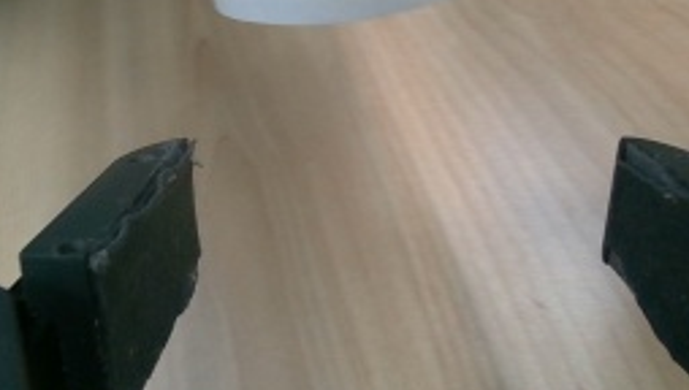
checking depth order, the point at (617,348) or the point at (109,147) nearer the camera? Reply in plain English.
The point at (617,348) is nearer the lens.
what is distance between the point at (77,293) and the point at (12,274)
In cm, please. Reply in plain English.
Roughly 17.9 cm.
Compare the depth of the point at (240,36) and the point at (234,348); which is closer to the camera? Reply in plain English.
The point at (234,348) sits closer.
